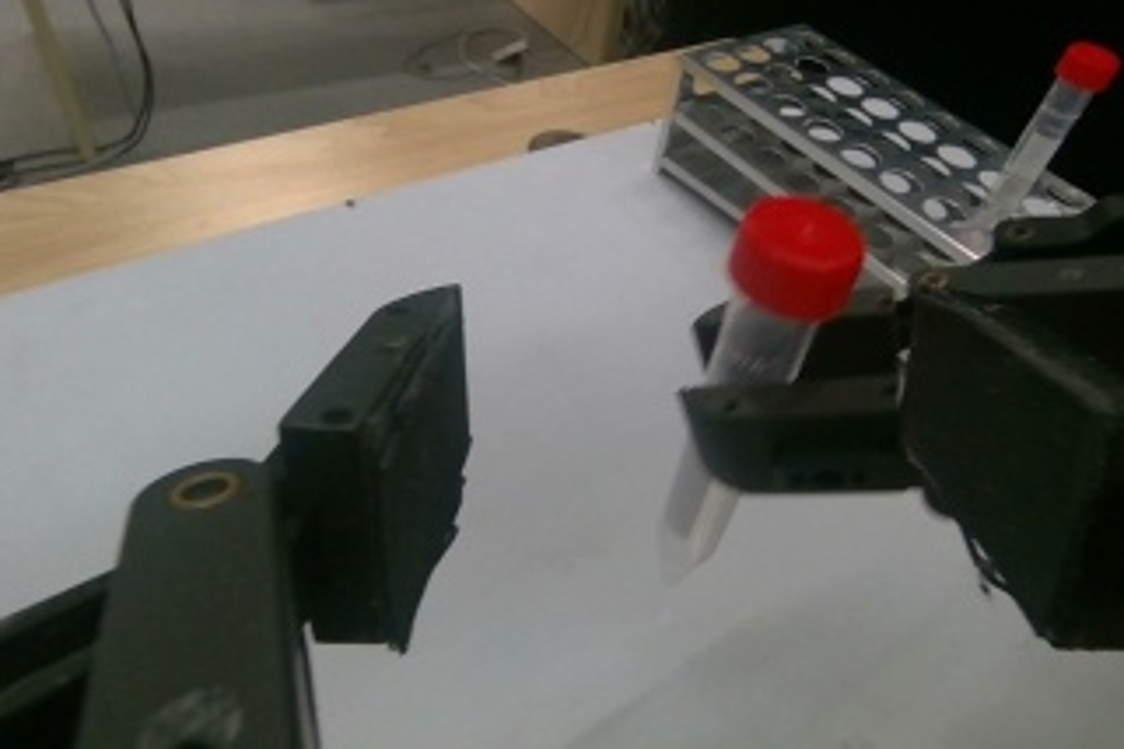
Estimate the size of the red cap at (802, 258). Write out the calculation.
True span ≈ 2.0 cm
Edges: (736, 236), (856, 276)
Apparent span = √((856 - 736)² + (276 - 236)²) = 126 px
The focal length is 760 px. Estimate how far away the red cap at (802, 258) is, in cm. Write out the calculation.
Depth = focal length · true span / apparent span = 760 · 2.0 / 126 = 12.1 cm
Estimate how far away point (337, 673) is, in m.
0.23
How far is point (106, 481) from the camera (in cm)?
25.7
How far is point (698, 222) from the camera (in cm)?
41.7
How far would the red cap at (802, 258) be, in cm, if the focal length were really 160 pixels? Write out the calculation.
Depth = focal length · true span / apparent span = 160 · 2.0 / 126 = 2.5 cm
